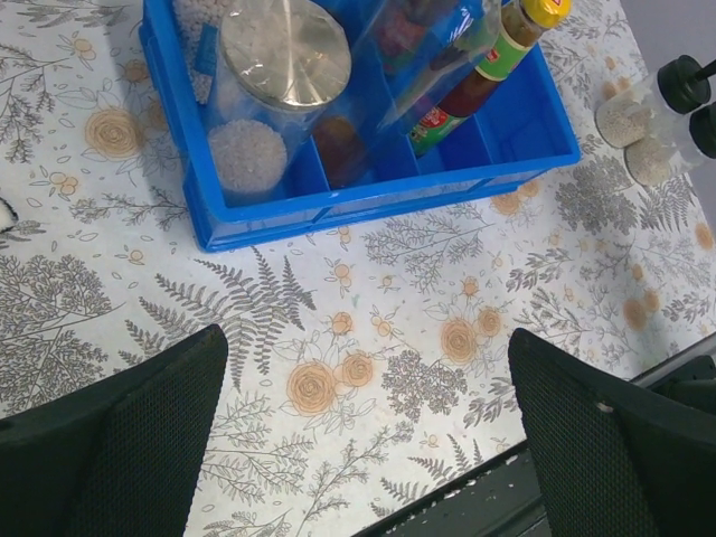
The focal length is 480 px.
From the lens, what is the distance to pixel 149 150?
0.36 meters

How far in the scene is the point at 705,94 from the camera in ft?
1.74

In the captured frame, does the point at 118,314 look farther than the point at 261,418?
No

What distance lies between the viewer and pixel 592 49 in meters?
0.65

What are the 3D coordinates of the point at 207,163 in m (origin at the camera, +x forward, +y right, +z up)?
(0.292, -0.090, 0.062)

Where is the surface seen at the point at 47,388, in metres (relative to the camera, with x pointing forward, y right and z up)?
(0.302, -0.192, -0.075)

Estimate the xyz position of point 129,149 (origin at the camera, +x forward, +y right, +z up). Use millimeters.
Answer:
(358, -167, 87)

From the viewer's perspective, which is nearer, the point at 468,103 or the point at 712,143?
the point at 468,103

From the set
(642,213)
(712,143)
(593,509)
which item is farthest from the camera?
(642,213)

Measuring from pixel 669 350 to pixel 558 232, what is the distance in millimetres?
210

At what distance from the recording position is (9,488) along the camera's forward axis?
2.38 inches

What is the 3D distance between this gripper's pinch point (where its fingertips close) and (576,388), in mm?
66

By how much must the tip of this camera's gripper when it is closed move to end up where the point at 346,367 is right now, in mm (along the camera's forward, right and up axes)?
(237, -13, -59)

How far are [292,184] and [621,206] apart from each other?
43.3cm

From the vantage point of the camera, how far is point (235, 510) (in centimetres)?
32.8

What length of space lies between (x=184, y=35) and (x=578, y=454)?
1.091ft

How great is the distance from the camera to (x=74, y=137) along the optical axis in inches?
13.54

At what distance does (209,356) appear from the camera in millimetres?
132

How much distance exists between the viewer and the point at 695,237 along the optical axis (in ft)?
2.12

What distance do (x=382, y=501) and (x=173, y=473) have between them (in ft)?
0.99

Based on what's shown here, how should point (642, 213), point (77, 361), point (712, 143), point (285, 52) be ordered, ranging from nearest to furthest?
point (285, 52) < point (77, 361) < point (712, 143) < point (642, 213)

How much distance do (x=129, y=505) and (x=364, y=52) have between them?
0.26 m

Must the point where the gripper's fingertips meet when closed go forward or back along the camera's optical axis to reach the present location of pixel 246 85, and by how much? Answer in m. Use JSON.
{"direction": "forward", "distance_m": 0.084}

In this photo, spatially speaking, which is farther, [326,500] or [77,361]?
[326,500]

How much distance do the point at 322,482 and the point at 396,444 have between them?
0.222ft

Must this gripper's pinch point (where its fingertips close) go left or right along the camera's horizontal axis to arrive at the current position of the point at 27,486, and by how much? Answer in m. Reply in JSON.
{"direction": "left", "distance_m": 0.047}

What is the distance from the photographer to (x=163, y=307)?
341 millimetres
